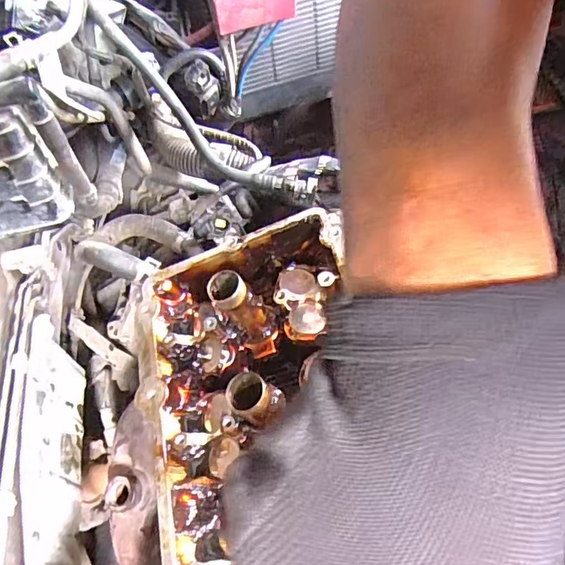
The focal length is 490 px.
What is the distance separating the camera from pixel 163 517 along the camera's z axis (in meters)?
0.33

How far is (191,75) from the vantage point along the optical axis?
1.614ft

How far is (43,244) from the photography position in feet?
1.75

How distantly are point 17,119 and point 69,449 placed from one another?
32.4cm

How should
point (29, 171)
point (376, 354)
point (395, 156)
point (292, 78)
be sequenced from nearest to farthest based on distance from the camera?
1. point (376, 354)
2. point (395, 156)
3. point (29, 171)
4. point (292, 78)

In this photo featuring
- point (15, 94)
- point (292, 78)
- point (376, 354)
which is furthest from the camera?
point (292, 78)

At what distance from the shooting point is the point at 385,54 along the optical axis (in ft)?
0.52

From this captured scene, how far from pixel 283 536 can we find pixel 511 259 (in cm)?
9.2

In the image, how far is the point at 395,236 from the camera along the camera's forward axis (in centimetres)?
13.4

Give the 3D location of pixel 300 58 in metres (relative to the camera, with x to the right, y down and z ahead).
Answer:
(0.020, -0.246, 0.541)

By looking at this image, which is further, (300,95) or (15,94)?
(300,95)

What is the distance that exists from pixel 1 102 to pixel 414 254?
363 millimetres

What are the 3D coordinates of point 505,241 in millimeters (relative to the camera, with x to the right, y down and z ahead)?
(56, -10, 124)

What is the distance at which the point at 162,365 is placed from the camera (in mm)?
403

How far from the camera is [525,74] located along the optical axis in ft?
0.55

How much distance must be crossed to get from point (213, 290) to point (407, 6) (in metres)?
0.25

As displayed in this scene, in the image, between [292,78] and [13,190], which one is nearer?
[13,190]

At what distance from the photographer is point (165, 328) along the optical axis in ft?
1.36

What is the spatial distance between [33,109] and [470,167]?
0.36 m

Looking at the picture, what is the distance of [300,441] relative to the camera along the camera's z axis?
13.2cm

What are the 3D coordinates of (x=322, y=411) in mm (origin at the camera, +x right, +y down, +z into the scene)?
(11, 34, 130)

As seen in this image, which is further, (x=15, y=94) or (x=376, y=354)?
(x=15, y=94)

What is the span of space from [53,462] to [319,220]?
341mm
